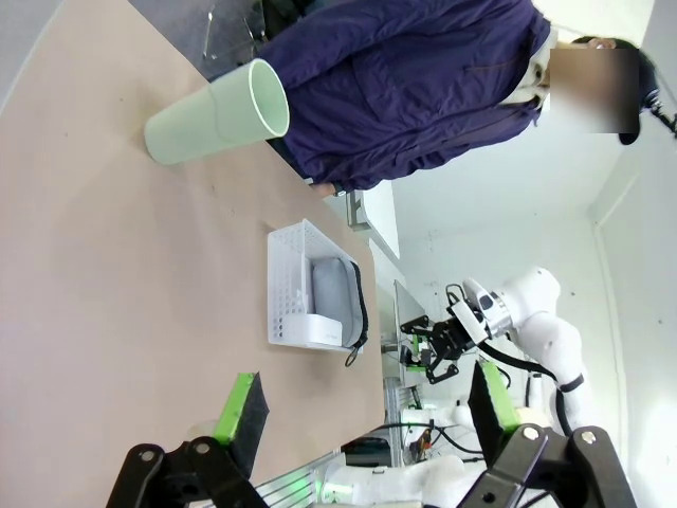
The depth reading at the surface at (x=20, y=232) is two hundred thirty-seven millimetres.
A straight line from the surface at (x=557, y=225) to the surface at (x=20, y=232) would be three thousand nine hundred sixty millimetres long.
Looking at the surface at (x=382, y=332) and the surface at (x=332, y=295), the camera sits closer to the surface at (x=332, y=295).
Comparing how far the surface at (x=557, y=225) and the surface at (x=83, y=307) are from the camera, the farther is the surface at (x=557, y=225).
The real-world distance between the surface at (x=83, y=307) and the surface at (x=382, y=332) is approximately one thousand eight hundred sixty-three millimetres.
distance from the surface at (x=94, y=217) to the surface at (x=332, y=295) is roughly five hundred twenty-three millimetres
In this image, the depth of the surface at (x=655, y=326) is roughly two thousand one hundred eighty-three millimetres.
